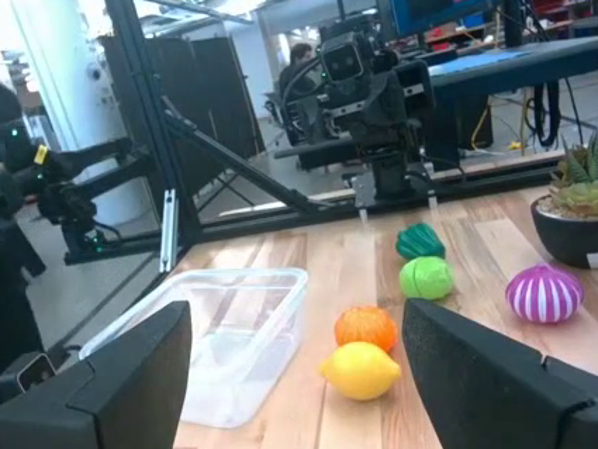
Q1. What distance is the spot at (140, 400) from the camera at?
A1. 7.0 cm

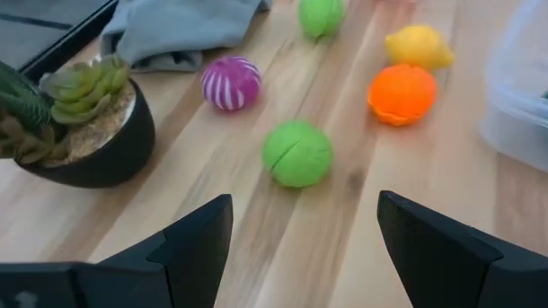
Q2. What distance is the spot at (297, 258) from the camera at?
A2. 19.7 cm

